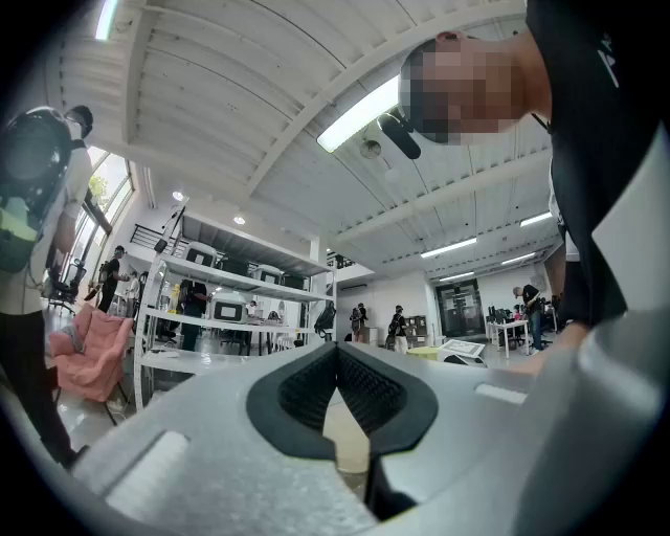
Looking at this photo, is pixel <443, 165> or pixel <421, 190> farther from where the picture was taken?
pixel <421, 190>
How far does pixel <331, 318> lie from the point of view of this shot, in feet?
7.1
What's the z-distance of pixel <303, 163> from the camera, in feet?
6.4
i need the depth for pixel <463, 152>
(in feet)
5.0
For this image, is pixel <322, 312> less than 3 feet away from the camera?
No.
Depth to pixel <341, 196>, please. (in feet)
8.4
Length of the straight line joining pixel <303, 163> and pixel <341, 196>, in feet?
2.8
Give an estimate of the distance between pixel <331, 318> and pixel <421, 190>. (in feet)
8.2
